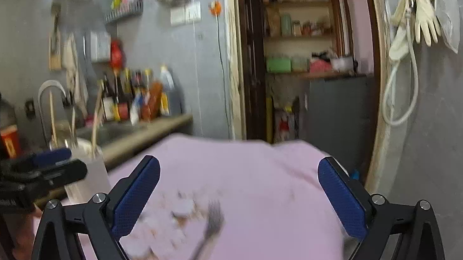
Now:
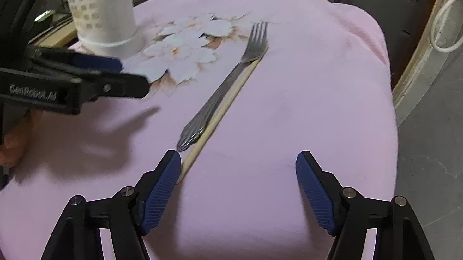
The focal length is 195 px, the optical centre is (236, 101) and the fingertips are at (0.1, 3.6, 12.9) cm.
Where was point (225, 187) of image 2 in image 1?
out of view
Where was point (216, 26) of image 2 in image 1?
[182, 205]
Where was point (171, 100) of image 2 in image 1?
out of view
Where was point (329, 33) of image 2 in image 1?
[278, 186]
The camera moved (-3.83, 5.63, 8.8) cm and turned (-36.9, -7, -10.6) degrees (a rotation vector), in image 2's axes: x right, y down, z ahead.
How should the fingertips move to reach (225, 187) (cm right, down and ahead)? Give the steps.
In image 1: out of view, so can't triangulate
Depth by eye: about 11.6 cm
Right of the camera: about -0.7 cm
Down from the camera: about 5.5 cm
From the fingertips = (right, down, depth) - fingertips = (-0.7, 5.5, 11.6) - (0.1, 3.6, 12.9) = (-0.8, 1.9, -1.3) cm
Between the fingers? maybe
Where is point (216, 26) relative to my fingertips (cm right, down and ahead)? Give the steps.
In image 1: (182, 205)
Lens distortion: too large to triangulate
Depth by eye: about 26.2 cm
Right of the camera: about -2.8 cm
Down from the camera: about -10.7 cm
From the fingertips = (right, down, depth) - fingertips = (-2.8, -10.7, 26.2) - (0.1, 3.6, 12.9) = (-2.9, -14.3, 13.3) cm
Between the fingers? no
